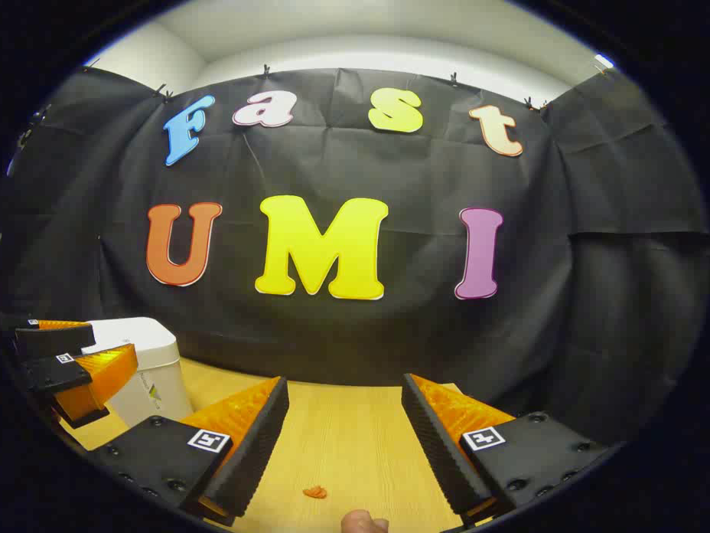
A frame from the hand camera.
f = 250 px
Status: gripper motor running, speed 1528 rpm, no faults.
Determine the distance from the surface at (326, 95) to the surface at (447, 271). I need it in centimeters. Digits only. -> 83.2
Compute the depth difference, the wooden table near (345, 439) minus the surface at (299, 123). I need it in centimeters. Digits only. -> -26.1
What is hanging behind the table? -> A black cloth backdrop with colourful letters on it hangs behind the table.
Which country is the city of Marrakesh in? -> Marrakesh is in Morocco.
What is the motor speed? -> 1528 rpm
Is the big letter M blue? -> No, the big letter M is yellow.
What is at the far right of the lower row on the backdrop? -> It is a purple letter I.
